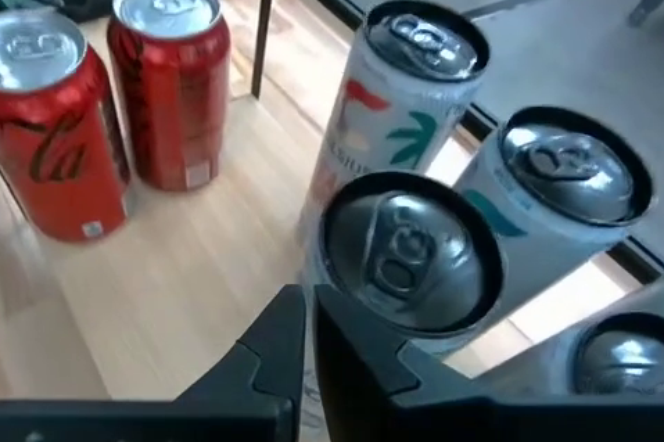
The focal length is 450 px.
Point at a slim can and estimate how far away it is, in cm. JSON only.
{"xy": [404, 250], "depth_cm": 13.1}
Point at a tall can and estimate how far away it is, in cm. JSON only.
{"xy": [419, 51], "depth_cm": 18.0}
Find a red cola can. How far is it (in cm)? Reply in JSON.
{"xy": [33, 82], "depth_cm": 19.0}
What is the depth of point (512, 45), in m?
2.08
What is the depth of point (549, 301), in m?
0.36
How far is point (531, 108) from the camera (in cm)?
16.7
